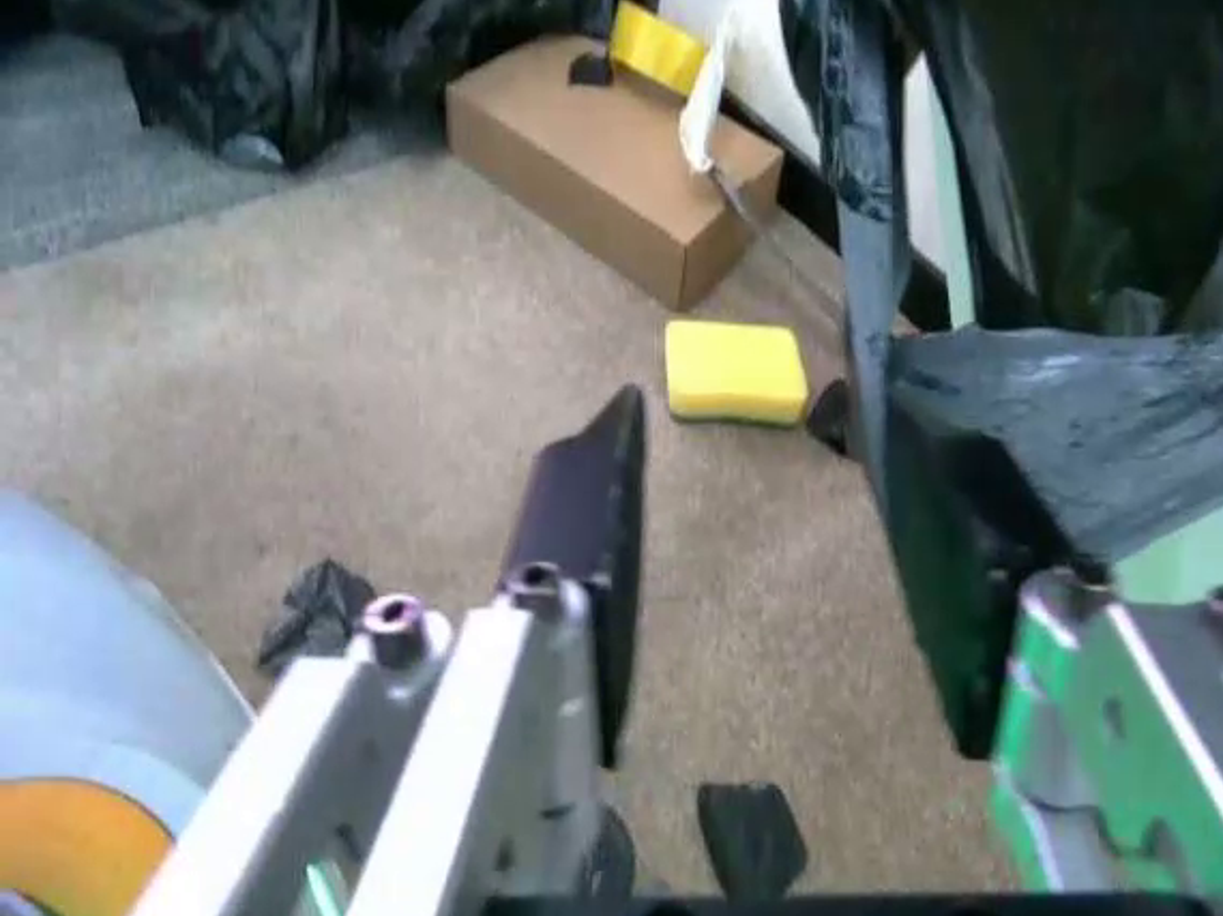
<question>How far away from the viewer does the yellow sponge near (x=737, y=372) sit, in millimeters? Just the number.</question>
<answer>562</answer>
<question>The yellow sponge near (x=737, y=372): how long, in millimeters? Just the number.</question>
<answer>112</answer>
